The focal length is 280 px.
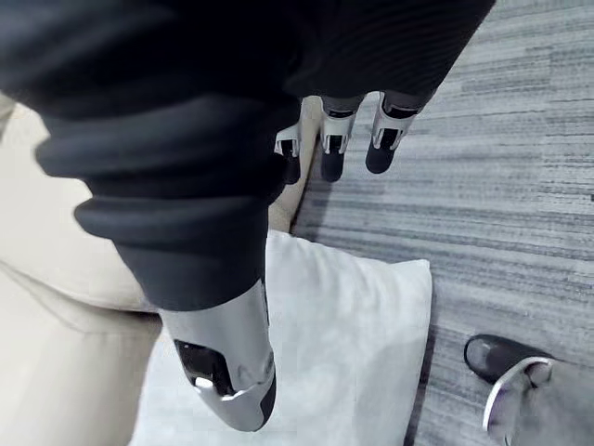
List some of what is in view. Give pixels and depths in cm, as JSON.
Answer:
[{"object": "white cushion", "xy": [363, 344], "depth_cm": 37.9}]

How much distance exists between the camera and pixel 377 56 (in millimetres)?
63

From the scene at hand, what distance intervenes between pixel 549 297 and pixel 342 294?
0.326m

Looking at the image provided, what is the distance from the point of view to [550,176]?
466 millimetres

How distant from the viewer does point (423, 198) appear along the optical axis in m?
0.539

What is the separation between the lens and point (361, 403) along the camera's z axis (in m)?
0.354

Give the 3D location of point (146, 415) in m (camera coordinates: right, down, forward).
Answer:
(-0.128, 0.161, 0.248)

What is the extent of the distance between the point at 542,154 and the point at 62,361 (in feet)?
2.425

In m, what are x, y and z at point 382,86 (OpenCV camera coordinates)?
(0.025, -0.040, 0.077)

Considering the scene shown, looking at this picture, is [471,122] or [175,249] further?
[471,122]

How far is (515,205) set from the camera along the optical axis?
0.474 meters

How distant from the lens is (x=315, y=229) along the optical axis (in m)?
0.624

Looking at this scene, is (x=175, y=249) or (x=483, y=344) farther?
(x=483, y=344)

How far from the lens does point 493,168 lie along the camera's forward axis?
50.5 cm

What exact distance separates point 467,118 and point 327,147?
52.5 cm

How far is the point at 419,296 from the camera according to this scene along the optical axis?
452 mm

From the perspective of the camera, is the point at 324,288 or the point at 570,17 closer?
the point at 324,288

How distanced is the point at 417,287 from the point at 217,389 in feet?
1.470
